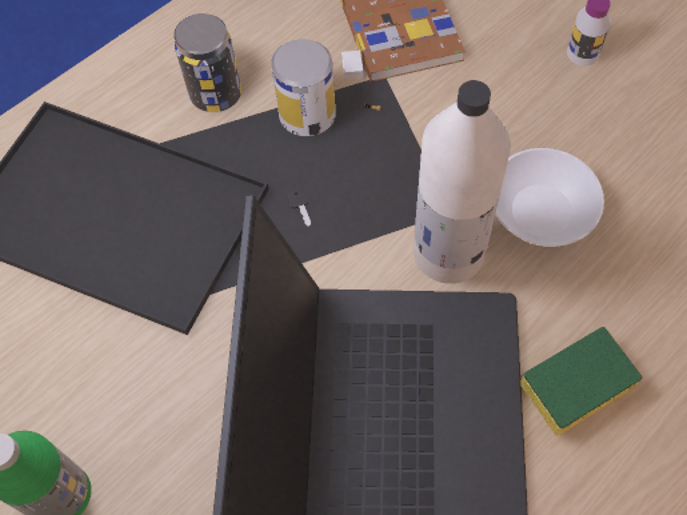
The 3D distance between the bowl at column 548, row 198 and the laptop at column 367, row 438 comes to 38 cm.
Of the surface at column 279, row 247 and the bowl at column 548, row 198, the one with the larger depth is the bowl at column 548, row 198.
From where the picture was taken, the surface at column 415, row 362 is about 101 cm away.
